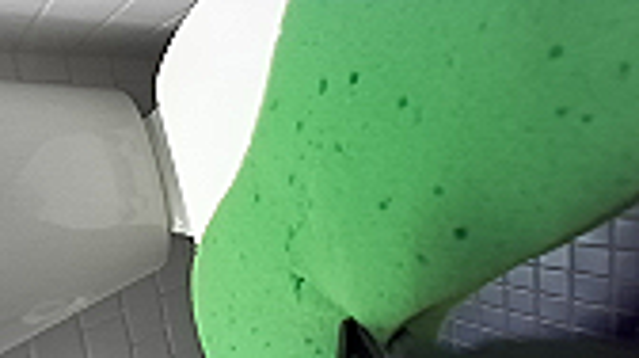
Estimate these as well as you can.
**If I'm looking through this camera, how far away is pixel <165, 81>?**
Roughly 43.4 cm from the viewpoint.

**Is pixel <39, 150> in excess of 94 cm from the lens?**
No

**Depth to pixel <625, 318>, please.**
Its depth is about 31.5 cm.

